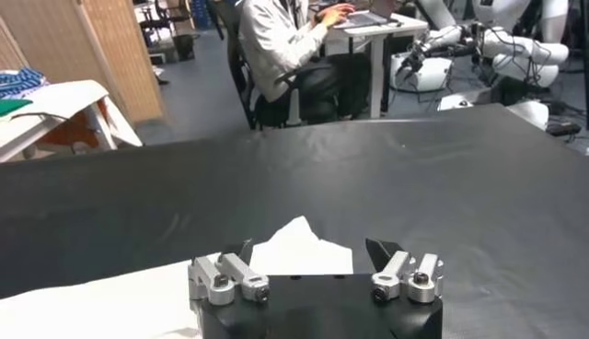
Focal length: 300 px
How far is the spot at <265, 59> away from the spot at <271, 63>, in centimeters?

3.1 cm

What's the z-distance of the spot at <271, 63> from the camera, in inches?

56.8 in

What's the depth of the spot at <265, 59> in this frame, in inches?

56.6 in

